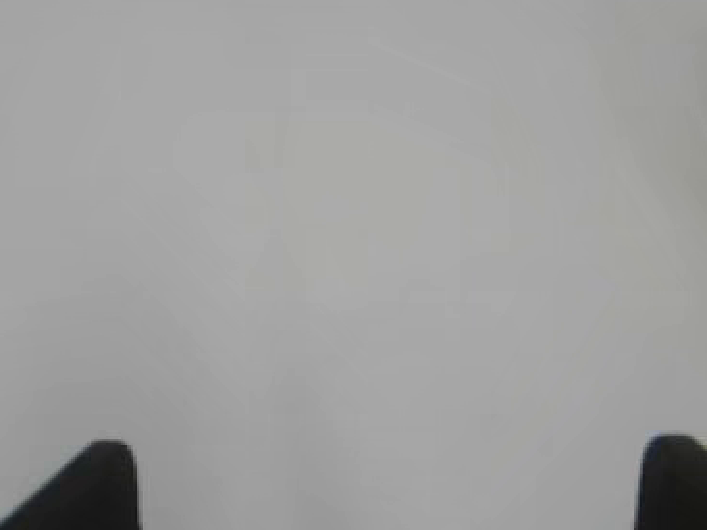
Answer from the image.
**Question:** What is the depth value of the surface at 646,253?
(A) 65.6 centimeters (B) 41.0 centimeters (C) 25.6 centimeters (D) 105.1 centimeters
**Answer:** (B)

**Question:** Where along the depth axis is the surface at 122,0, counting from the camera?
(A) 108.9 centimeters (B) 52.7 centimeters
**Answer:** (B)

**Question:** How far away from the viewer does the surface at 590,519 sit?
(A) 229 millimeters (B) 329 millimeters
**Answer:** (B)

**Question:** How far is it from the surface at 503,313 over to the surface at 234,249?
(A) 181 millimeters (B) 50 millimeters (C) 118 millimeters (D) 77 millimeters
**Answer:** (C)

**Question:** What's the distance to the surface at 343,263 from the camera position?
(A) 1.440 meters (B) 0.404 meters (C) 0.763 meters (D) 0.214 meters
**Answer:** (B)

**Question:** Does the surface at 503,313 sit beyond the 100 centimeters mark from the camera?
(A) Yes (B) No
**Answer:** (B)

